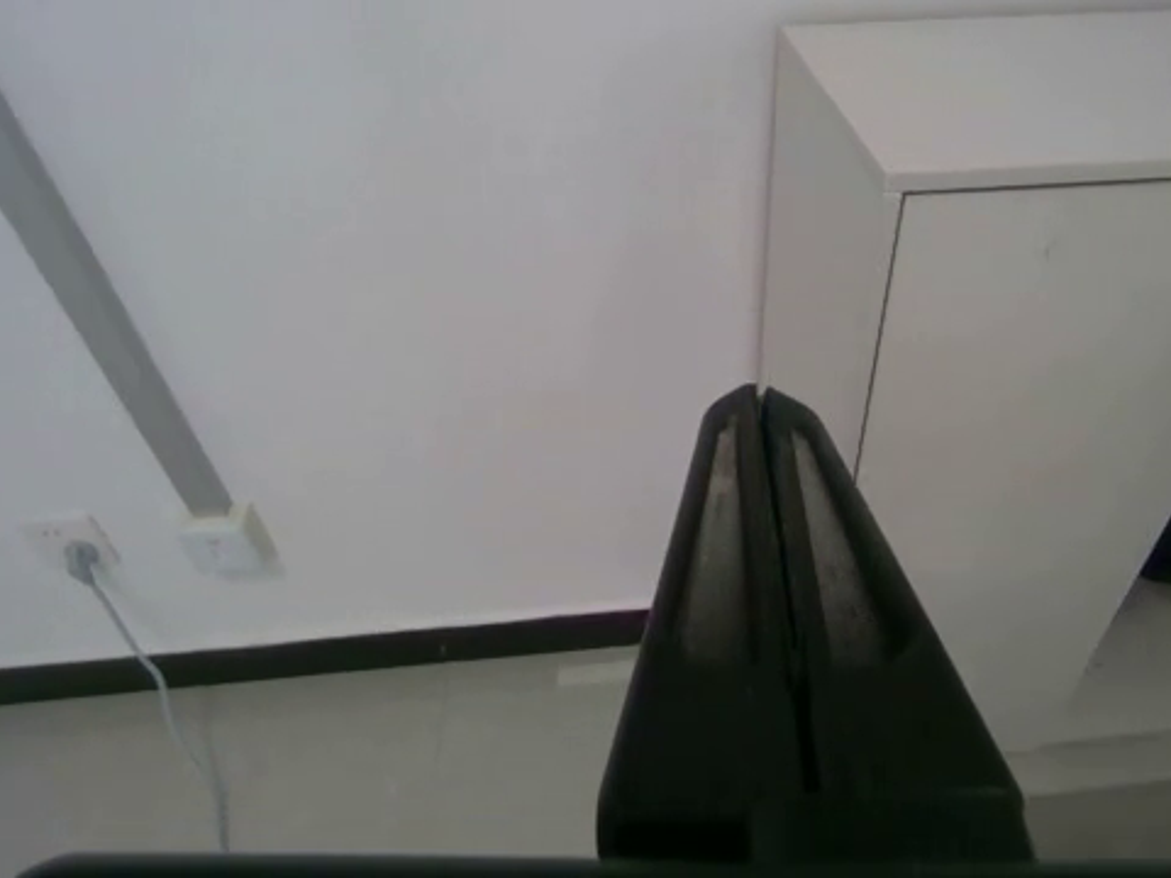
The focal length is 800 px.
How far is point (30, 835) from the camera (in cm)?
72.5
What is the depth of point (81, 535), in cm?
67.1
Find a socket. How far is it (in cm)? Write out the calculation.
Pixel: (50, 535)
Edge pixels: (33, 544), (106, 537)
Size in pixels = √((106 − 33)² + (544 − 537)²) = 73 px
Actual size ≈ 5.9 cm
Distance = focal length × actual size / size in pixels = 800 × 5.9 / 73 = 64.7 cm
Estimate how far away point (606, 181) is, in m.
0.533
